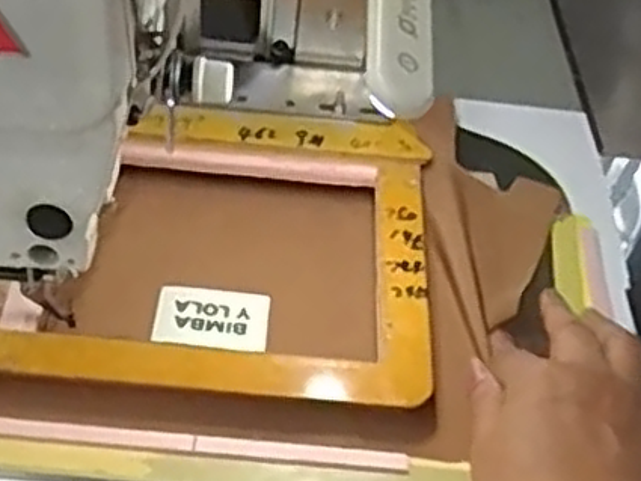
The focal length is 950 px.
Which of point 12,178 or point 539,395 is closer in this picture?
point 12,178

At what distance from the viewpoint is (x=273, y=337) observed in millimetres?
484

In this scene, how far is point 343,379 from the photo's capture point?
45.5 cm

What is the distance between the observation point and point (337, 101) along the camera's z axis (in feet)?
1.914

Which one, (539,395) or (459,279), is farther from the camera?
(459,279)

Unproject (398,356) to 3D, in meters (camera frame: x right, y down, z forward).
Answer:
(0.038, 0.057, 0.464)

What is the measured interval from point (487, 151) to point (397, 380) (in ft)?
0.745

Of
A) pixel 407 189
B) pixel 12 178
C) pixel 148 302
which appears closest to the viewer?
pixel 12 178

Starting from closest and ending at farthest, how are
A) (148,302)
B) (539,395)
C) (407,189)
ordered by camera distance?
(539,395) < (148,302) < (407,189)

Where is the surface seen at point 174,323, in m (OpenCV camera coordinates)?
(-0.077, 0.043, 0.492)

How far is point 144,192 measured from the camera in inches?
22.43

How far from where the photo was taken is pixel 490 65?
2.365ft

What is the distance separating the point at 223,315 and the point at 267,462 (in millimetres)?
91

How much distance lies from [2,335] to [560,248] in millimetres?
319

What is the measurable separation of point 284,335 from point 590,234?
0.698ft

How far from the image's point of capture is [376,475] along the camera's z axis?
43.9cm

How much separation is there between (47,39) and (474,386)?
259 millimetres

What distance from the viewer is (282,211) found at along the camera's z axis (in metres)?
0.557

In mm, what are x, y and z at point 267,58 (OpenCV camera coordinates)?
(-35, -119, 624)

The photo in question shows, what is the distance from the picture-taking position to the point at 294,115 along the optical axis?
0.580 m

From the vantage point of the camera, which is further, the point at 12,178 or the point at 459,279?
the point at 459,279

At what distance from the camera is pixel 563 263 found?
554mm

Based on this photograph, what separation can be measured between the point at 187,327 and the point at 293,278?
0.065m
